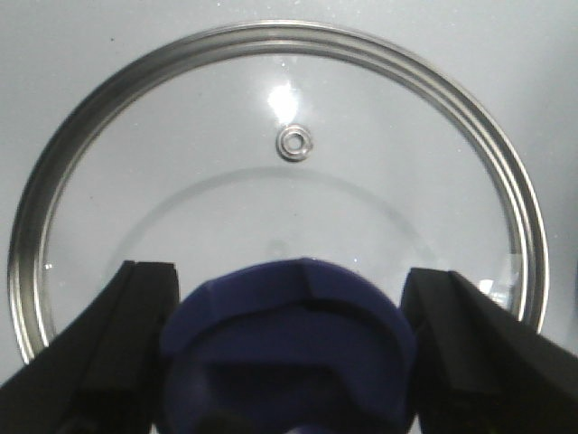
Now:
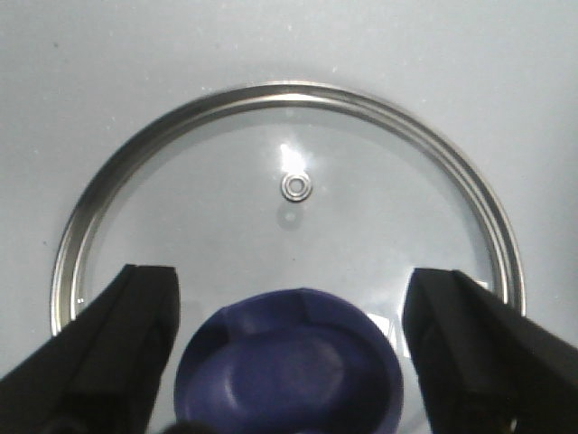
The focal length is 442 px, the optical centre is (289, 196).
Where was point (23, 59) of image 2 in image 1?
[80, 54]
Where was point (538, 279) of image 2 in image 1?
[489, 235]
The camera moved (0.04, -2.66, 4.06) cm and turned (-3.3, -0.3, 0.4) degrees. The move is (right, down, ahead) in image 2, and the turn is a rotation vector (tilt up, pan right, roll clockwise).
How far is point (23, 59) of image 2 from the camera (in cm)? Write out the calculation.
In image 1: (80, 54)
Lens distortion: small
With the camera's turn undone = (80, 54) rotated by (3.3, 0.3, -0.4) degrees = (77, 27)
Parallax in x = 77 - 23 = 54 px
Pixels from centre = 77 - 289 = -212 px
Depth = (focal length * move right - pixels from centre * move ahead) / parallax = (442 * 0.04 - (-212) * 4.06) / 54 = (17.68 - (-860.72)) / 54 = 878.4 / 54 = 16.3 cm
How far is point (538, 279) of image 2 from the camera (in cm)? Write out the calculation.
In image 1: (489, 235)
Lens distortion: small
With the camera's turn undone = (489, 235) rotated by (3.3, 0.3, -0.4) degrees = (491, 208)
Parallax in y = 208 - 279 = -71 px
Pixels from centre = 208 - 196 = 12 px
Depth = (focal length * move down - pixels from centre * move ahead) / parallax = (442 * (-2.66) - 12 * 4.06) / (-71) = (-1175.72 - 48.72) / (-71) = -1224.44 / (-71) = 17.2 cm
